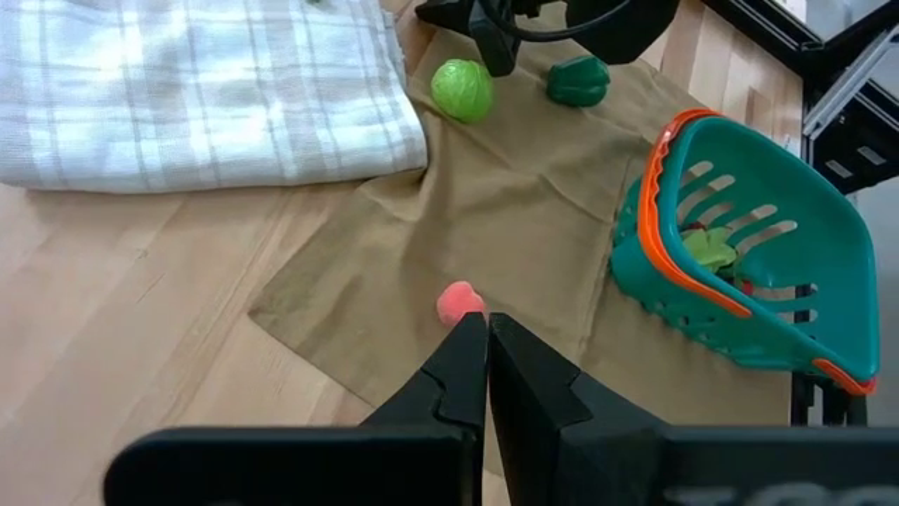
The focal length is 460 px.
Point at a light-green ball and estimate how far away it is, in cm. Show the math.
Position in the image: (460, 82)
Edges: (431, 90), (492, 90)
Size in pixels = 492 - 431 = 61 px
Actual size ≈ 4.8 cm
Depth = focal length · actual size / size in pixels = 460 · 4.8 / 61 = 36.2 cm
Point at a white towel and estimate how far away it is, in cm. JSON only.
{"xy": [173, 96], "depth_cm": 28.6}
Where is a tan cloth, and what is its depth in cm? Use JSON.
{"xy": [497, 219], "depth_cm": 37.2}
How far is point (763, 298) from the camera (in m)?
0.455
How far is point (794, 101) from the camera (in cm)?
61.3
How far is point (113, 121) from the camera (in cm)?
26.5
